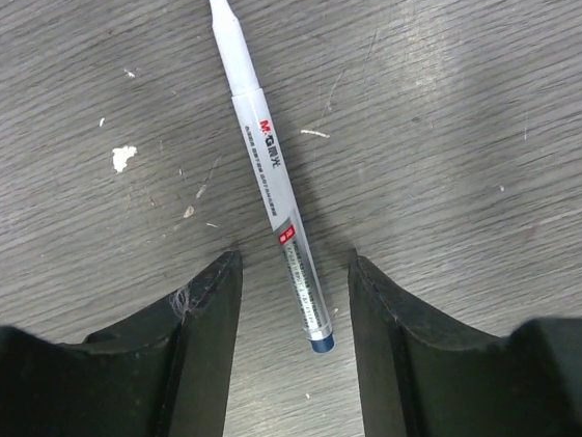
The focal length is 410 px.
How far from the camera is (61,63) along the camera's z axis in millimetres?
125

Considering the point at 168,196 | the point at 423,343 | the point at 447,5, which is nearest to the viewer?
the point at 423,343

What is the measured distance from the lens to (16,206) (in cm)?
14.2

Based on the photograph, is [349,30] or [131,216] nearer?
[349,30]

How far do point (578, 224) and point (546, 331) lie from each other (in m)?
0.142

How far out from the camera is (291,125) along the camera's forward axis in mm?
133

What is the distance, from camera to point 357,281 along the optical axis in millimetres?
128

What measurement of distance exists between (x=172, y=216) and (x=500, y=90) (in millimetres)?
119

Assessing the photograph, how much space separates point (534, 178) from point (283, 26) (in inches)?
3.98

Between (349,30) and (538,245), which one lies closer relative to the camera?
(349,30)

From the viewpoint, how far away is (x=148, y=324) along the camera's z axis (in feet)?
0.267

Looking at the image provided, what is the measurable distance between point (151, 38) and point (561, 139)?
0.139m

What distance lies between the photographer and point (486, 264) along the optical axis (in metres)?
0.154

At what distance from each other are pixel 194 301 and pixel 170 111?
6.6cm

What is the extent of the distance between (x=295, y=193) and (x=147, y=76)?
0.061 m

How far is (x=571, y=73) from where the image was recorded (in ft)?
0.423

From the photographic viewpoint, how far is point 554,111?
0.437ft

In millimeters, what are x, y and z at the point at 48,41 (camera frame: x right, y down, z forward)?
(-74, -54, 122)

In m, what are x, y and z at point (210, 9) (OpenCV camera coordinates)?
(-0.024, -0.062, 0.120)

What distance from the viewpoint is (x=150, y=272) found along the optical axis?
15.2 cm

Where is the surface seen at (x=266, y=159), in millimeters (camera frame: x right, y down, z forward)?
(-8, -19, 132)

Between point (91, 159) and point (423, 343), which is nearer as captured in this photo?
point (423, 343)

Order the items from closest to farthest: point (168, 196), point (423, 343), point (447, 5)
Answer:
point (423, 343) → point (447, 5) → point (168, 196)
